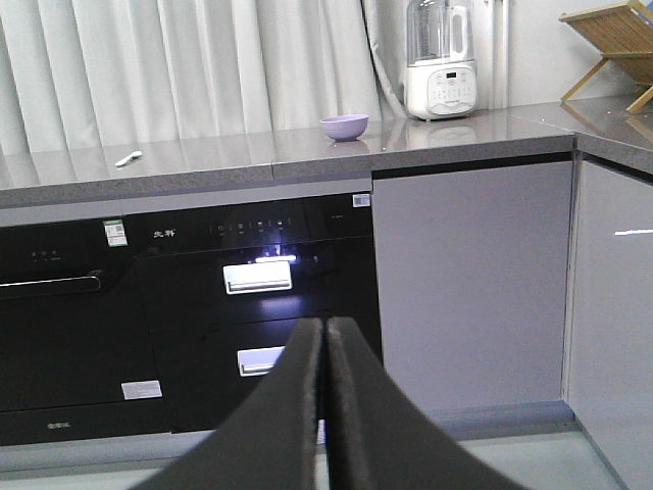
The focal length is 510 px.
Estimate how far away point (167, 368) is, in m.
1.355
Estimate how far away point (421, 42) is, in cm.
169.5
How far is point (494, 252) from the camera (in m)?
1.253
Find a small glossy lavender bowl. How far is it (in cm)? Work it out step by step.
Location: (344, 127)
Edges: (322, 128), (366, 128)
Span in the image = 366 - 322 = 44 px
Physical span ≈ 11.7 cm
Depth = focal length · physical span / span in the image = 510 · 11.7 / 44 = 135.6 cm
